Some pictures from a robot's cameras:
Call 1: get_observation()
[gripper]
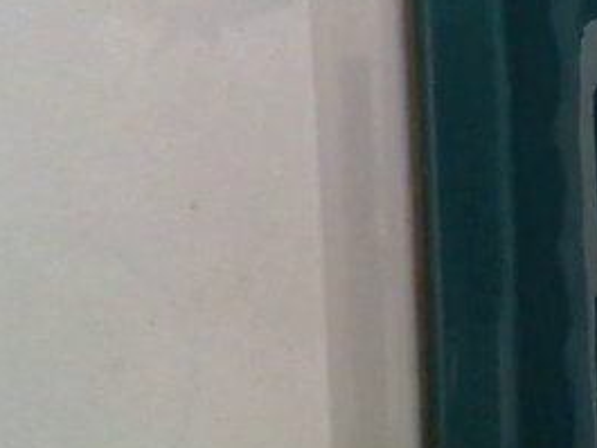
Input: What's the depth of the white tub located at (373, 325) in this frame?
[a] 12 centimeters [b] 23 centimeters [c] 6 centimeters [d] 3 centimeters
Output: [c]
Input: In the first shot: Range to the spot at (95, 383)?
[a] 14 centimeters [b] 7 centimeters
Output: [a]
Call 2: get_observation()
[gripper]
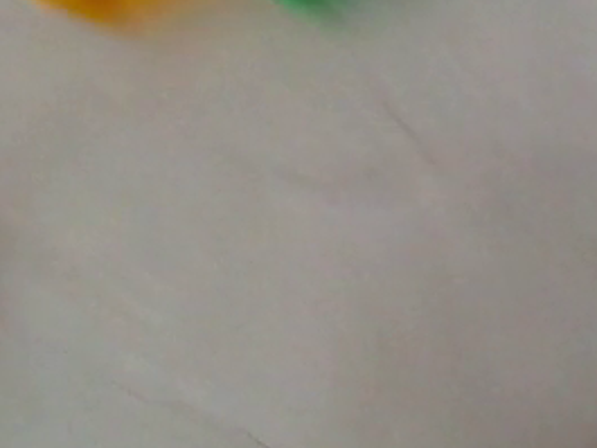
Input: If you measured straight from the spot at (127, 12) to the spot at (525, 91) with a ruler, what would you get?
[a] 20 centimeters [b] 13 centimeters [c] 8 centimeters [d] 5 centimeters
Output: [c]
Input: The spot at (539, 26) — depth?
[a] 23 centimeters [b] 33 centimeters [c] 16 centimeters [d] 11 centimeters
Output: [c]
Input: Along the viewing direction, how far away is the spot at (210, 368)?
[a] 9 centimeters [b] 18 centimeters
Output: [b]
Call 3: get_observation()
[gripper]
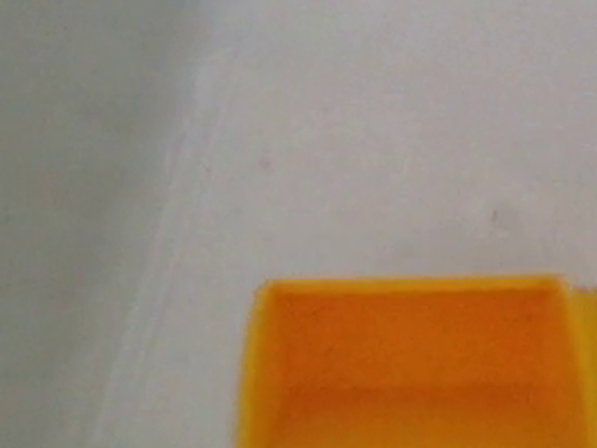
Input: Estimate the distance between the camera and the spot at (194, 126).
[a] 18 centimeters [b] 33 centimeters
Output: [a]
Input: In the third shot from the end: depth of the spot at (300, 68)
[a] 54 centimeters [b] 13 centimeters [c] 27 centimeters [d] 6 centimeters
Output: [b]
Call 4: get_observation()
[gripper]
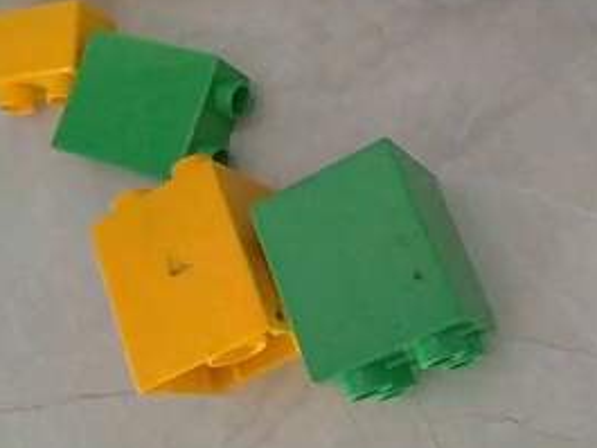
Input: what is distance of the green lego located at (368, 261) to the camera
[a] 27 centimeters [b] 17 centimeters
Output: [b]
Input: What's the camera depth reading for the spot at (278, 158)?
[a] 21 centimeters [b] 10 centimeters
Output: [a]
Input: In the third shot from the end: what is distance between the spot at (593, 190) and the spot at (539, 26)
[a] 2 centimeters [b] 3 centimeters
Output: [b]
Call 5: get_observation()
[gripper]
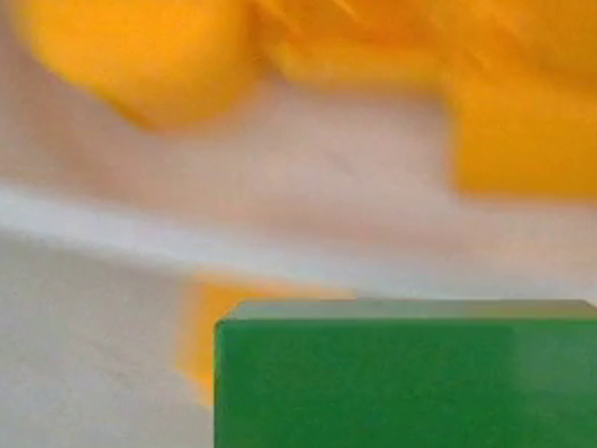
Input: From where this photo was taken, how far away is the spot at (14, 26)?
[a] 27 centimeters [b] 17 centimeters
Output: [b]
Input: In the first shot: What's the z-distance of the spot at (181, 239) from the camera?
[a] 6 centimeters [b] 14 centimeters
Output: [b]
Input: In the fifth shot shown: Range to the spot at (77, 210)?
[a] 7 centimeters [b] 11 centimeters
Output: [b]
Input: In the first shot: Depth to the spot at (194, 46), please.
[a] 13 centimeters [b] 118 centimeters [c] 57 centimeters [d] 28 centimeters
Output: [a]
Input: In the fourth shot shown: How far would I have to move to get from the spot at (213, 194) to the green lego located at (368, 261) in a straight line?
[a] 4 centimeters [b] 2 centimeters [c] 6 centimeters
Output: [a]
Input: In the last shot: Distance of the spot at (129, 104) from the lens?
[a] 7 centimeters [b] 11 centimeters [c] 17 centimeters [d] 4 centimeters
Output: [c]
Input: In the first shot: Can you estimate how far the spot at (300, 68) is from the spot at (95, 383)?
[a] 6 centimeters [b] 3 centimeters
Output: [a]
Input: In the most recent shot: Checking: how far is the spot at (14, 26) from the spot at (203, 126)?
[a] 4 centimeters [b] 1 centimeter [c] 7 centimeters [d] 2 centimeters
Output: [a]
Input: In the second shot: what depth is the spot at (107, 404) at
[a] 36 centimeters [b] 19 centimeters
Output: [b]
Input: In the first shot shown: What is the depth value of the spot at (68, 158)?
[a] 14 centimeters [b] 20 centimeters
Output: [a]
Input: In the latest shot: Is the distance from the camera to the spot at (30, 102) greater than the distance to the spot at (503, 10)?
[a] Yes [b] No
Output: [a]
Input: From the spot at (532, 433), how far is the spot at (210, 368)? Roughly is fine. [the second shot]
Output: 7 centimeters.
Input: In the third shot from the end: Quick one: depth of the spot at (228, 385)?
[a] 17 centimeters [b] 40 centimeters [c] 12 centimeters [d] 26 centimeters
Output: [a]
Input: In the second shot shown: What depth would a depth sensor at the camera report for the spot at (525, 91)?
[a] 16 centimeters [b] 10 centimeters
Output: [a]
